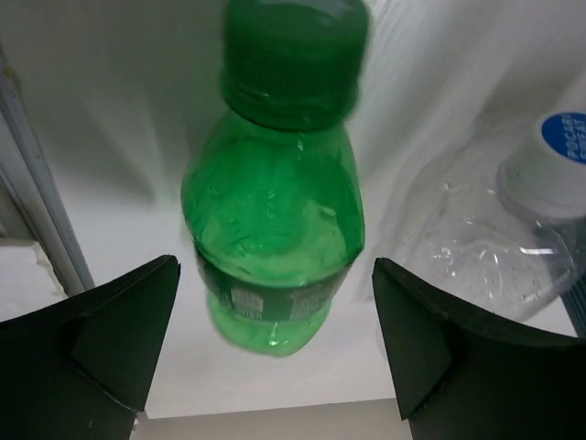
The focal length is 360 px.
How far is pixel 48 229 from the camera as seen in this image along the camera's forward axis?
173mm

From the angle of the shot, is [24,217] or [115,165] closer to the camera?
[115,165]

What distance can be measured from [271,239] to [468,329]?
0.193ft

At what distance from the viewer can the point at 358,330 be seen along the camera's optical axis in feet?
1.184

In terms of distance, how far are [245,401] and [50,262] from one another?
22.68 inches

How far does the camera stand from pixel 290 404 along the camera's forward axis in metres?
0.778

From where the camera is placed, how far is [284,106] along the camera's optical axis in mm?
103

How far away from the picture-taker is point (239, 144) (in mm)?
111

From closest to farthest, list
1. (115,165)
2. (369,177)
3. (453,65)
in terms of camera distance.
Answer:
1. (453,65)
2. (115,165)
3. (369,177)

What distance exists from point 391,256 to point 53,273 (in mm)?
203

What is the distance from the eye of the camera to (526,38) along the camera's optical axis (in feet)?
0.375

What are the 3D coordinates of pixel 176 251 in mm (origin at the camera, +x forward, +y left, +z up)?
(201, 62, -16)

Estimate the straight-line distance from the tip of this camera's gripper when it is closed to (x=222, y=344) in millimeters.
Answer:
235

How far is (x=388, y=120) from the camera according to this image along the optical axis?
0.449 feet

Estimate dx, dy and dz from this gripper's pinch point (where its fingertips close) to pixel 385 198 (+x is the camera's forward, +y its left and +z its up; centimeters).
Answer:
(2.9, -5.5, 2.9)

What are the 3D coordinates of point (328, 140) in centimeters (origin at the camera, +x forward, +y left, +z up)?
(11.7, -1.4, 2.7)

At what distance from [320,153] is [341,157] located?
0.071ft

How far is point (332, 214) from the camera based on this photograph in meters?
0.115

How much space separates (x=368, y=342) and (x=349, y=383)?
0.264 m

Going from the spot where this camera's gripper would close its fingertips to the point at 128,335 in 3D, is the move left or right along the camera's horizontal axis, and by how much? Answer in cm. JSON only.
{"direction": "left", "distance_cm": 4.1}

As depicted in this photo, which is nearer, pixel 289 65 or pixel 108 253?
pixel 289 65

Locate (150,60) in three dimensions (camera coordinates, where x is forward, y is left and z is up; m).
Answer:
(0.108, 0.041, 0.049)

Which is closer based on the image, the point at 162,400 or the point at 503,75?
the point at 503,75

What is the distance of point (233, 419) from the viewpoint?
0.875 meters

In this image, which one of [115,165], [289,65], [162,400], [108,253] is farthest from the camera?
[162,400]

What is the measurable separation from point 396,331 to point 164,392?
1.689 feet

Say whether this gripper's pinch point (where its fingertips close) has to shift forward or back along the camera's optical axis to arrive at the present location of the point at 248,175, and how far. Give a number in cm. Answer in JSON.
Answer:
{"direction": "back", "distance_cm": 4.0}
